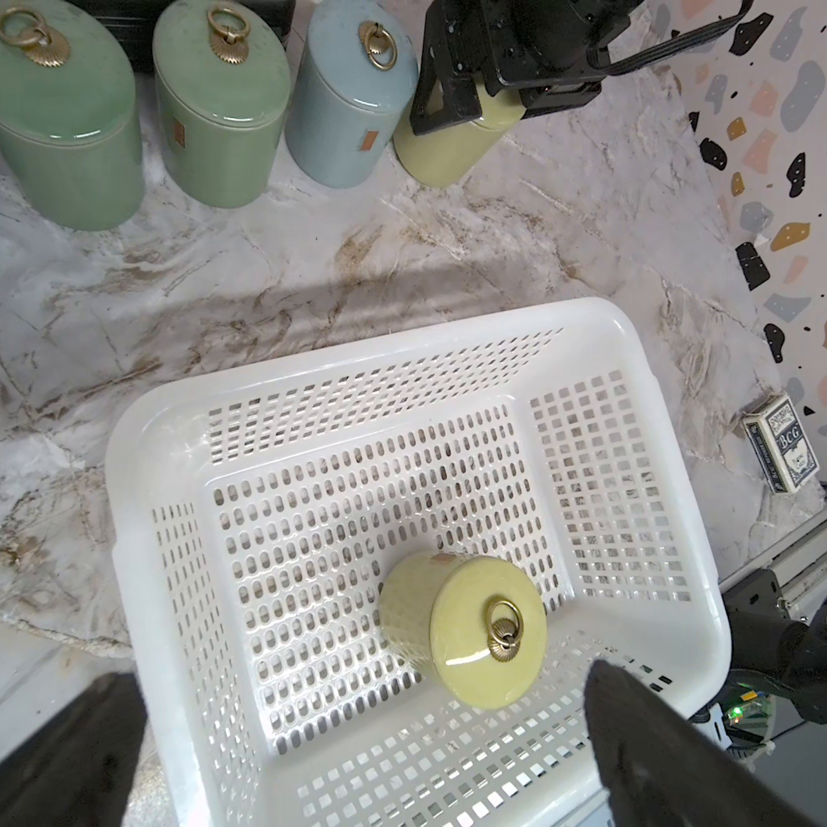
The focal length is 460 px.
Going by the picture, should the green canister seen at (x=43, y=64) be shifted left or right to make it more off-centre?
left
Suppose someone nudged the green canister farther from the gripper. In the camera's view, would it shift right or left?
left
